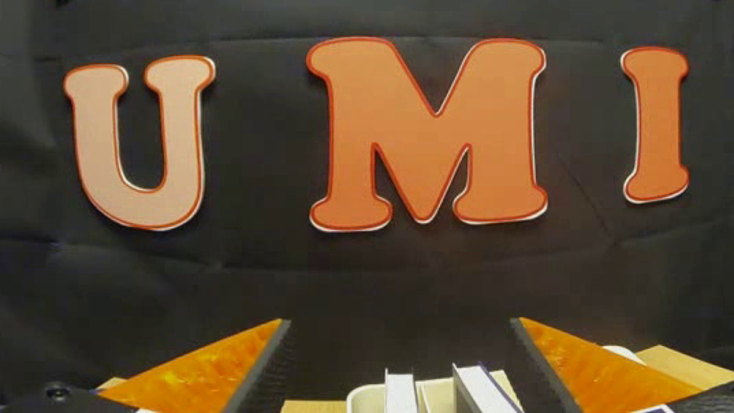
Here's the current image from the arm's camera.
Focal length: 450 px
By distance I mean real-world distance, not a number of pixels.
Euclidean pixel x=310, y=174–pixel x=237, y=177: 12 cm.
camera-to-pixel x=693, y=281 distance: 73 cm.
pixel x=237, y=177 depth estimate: 66 cm.
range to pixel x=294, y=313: 71 cm.
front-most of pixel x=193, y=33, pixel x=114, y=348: Pixel x=193, y=33.
